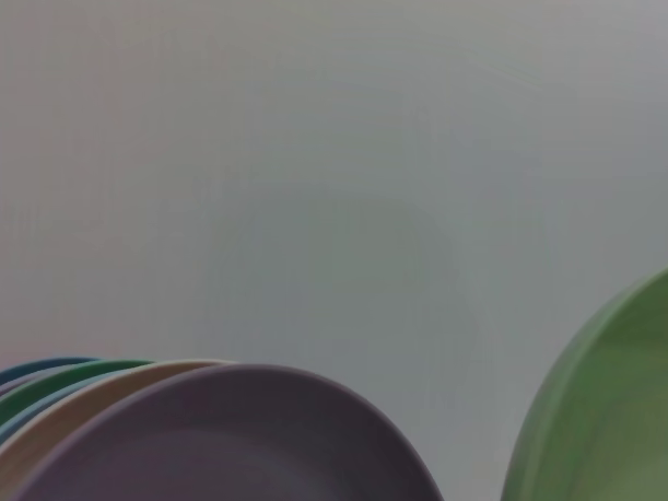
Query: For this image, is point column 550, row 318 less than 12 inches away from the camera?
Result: Nope.
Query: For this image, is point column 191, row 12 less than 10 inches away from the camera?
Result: Nope.
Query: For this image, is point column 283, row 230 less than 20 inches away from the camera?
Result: Yep.
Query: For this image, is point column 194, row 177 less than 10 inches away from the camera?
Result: Nope.
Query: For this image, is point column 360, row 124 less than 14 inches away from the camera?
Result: Nope.
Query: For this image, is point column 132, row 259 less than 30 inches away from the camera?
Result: Yep.
